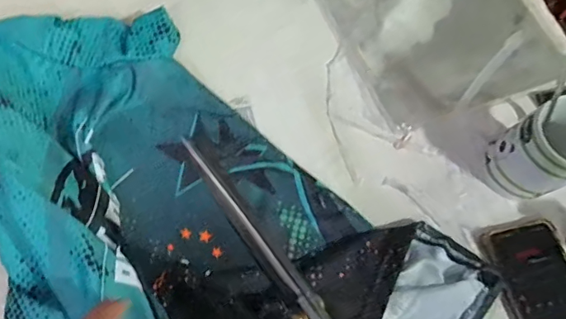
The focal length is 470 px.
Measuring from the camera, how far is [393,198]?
0.571 meters

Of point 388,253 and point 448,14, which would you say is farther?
point 448,14

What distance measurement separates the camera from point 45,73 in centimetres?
52.9

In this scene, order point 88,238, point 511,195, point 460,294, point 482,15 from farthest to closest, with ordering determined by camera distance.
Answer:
point 482,15 > point 511,195 > point 460,294 > point 88,238

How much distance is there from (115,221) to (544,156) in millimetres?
433

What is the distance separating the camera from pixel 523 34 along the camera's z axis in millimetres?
704

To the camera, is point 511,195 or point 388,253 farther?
point 511,195

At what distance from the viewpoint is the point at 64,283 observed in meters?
0.402

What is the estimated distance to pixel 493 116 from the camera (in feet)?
2.102

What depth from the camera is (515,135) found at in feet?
1.823

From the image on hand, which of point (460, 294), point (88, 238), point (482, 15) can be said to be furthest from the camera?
point (482, 15)

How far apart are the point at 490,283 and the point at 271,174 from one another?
247mm

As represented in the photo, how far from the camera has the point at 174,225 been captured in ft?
1.648

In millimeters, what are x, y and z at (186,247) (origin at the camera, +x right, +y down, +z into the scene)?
(-105, 95, 489)

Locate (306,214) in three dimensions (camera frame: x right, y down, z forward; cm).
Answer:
(2.2, 6.2, 53.4)

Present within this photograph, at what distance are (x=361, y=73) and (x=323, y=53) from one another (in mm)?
56

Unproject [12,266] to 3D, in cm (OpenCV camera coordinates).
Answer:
(-26.9, 10.7, 42.0)

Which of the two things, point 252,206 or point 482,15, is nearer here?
point 252,206

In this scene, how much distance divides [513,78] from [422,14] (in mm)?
189

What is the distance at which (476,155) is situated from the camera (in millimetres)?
620

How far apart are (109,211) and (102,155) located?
0.084 meters

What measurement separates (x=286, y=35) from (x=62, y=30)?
28.6cm

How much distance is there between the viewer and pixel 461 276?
53.7cm
